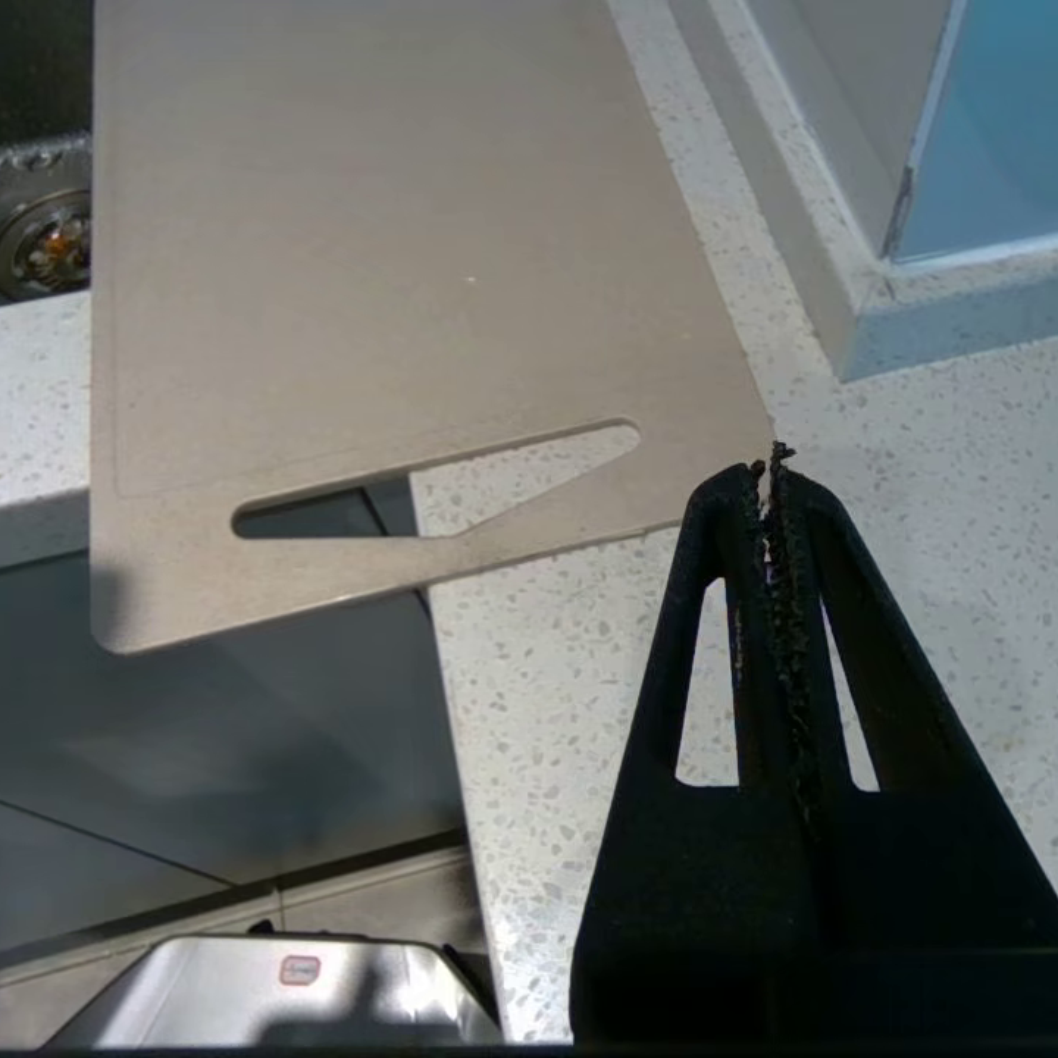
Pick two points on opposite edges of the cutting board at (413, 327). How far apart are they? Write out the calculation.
Real size ~ 26.3 cm
Endpoints: (91, 327), (733, 327)
Apparent size = 733 - 91 = 642 px
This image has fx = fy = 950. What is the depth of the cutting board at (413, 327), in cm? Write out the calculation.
Distance from the camera = focal length * real size / apparent size = 950 * 26.3 / 642 = 38.9 cm
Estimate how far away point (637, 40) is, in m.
0.46
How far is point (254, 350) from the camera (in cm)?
38.1
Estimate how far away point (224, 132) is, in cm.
43.5
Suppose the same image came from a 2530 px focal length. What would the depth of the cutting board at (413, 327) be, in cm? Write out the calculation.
Distance from the camera = focal length * real size / apparent size = 2530 * 26.3 / 642 = 103.6 cm
